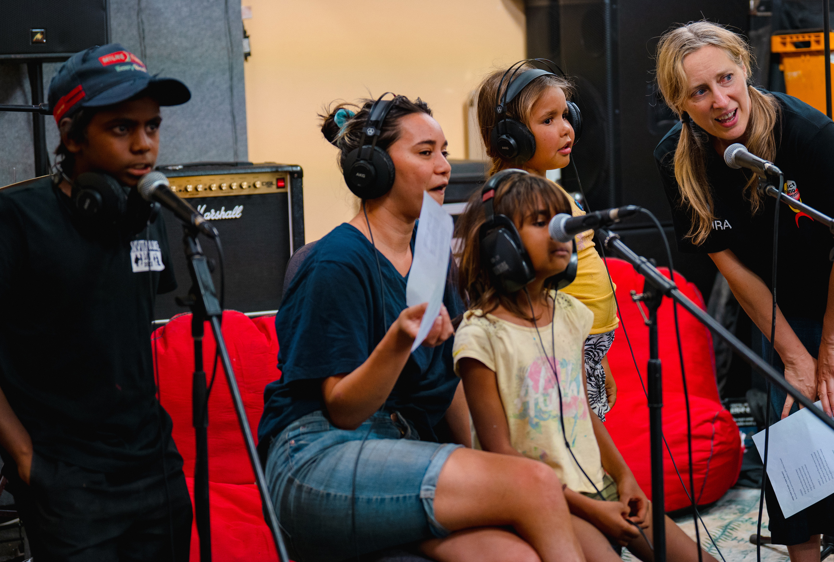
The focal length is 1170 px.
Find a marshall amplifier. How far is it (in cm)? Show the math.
Position in the image: (241, 229)
Edges: (226, 308), (251, 164)
Apparent size = √((251 - 226)² + (308 - 164)²) = 146 px
True size ≈ 46.9 cm
Distance = focal length × true size / apparent size = 1170 × 46.9 / 146 = 375.8 cm
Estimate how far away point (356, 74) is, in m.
4.68
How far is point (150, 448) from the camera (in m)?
2.21
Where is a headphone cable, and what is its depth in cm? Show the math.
Position in the image: (558, 382)
Edges: (526, 287), (600, 499)
Apparent size = √((600 - 526)² + (499 - 287)²) = 225 px
True size ≈ 41.4 cm
Distance = focal length × true size / apparent size = 1170 × 41.4 / 225 = 215.3 cm
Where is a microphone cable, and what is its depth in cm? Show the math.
Position in the image: (222, 310)
Edges: (205, 410), (218, 235)
Apparent size = √((218 - 205)² + (410 - 235)²) = 175 px
True size ≈ 28.9 cm
Distance = focal length × true size / apparent size = 1170 × 28.9 / 175 = 193.2 cm
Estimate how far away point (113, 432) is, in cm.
215.9
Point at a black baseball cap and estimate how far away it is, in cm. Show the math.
Position in the image: (108, 82)
Edges: (50, 83), (185, 85)
Apparent size = √((185 - 50)² + (85 - 83)²) = 135 px
True size ≈ 24.6 cm
Distance = focal length × true size / apparent size = 1170 × 24.6 / 135 = 213.2 cm
